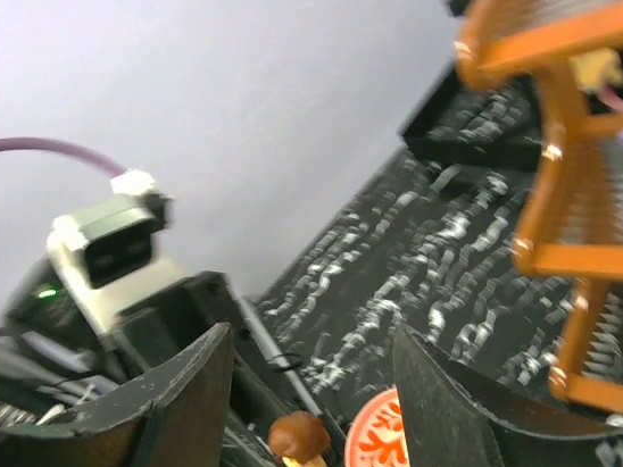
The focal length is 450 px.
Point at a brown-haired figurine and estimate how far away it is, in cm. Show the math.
Location: (299, 440)
Endpoints: (285, 466), (329, 444)
Span in the image = sqrt((329 - 285)**2 + (466 - 444)**2) = 49 px
Real span ~ 2.2 cm
Depth = focal length * real span / span in the image = 450 * 2.2 / 49 = 20.2 cm
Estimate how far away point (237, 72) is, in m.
0.661
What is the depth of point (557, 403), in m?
0.396
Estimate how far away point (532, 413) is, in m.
0.076
